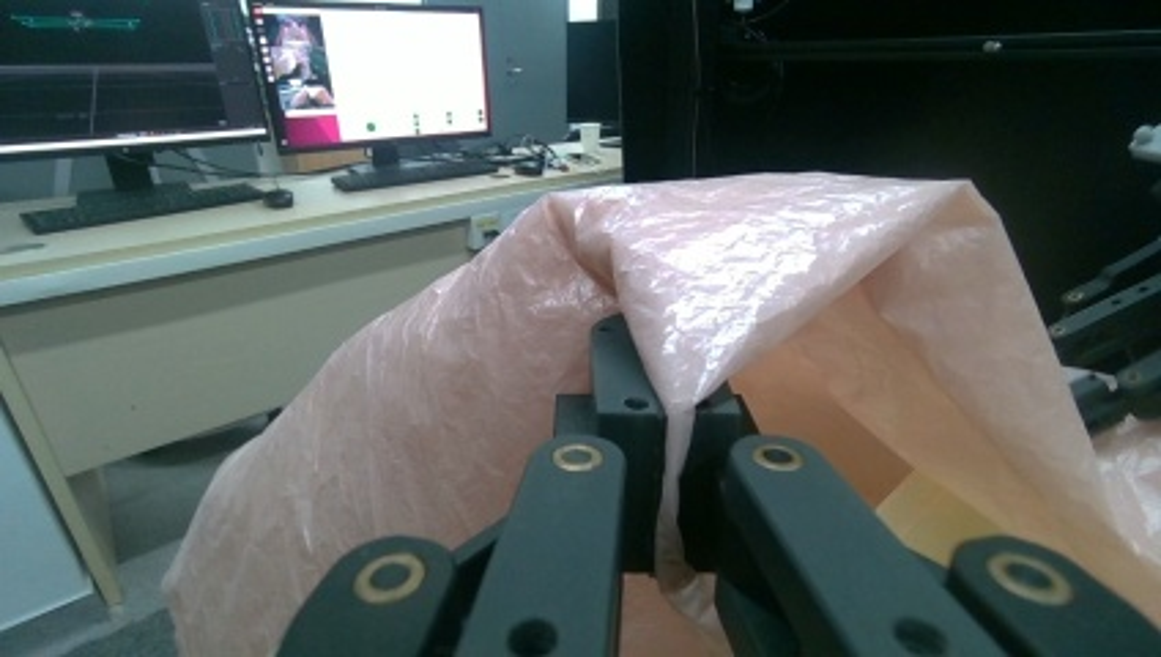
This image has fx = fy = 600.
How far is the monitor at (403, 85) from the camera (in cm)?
160.0
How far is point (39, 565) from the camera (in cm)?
110.0
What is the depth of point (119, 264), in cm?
102.6
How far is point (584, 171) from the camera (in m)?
1.69
